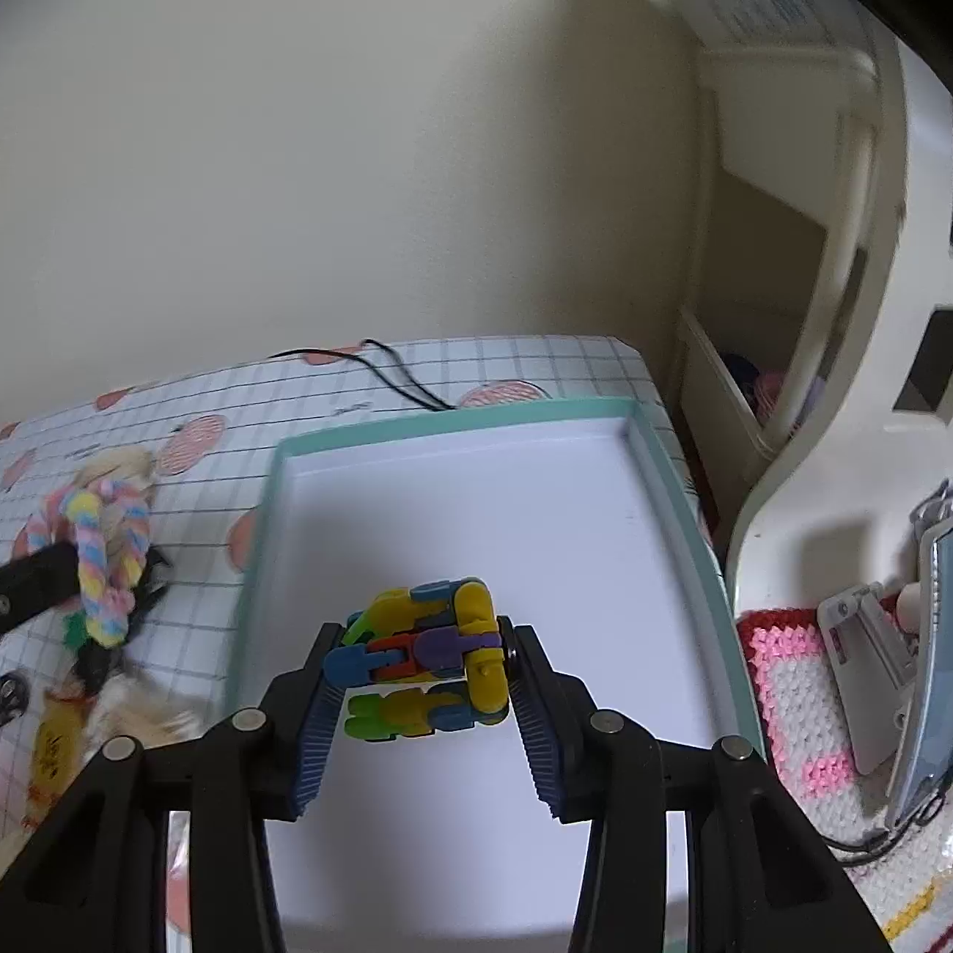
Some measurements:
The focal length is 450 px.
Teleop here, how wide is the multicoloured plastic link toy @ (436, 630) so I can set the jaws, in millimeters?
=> 40 mm
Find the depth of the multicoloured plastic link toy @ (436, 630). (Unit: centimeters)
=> 9.6 cm
